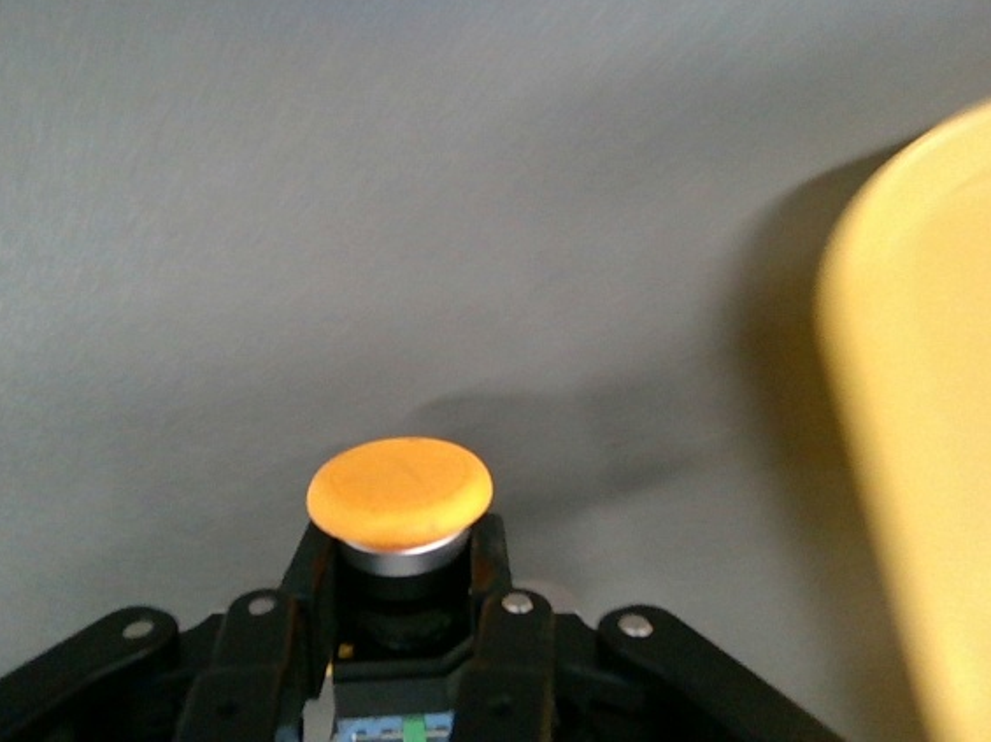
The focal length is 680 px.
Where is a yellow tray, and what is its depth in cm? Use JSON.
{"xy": [905, 299], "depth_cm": 18.3}
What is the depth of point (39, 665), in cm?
10.2
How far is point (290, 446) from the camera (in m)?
0.192
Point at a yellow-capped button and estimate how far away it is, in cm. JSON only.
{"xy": [390, 495], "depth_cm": 13.7}
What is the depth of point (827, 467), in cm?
19.7
